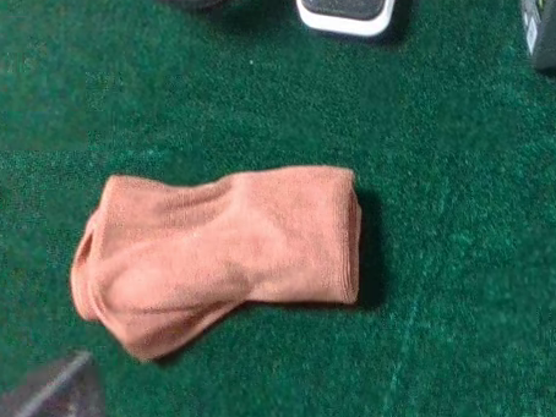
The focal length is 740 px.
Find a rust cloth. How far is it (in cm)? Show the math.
Location: (219, 252)
Opposite edges: (72, 272), (359, 256)
Size in pixels = sqrt((359 - 72)**2 + (272 - 256)**2) = 287 px
Real size ~ 17.9 cm
Depth = focal length * real size / size in pixels = 740 * 17.9 / 287 = 46.2 cm
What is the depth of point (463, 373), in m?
0.443
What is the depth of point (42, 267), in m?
0.487
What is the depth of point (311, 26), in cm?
48.4
